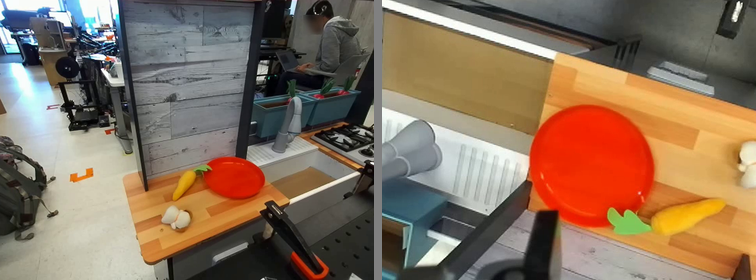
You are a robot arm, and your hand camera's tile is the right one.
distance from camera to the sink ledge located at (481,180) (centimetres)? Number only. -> 77.2
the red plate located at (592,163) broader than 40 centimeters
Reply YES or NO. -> NO
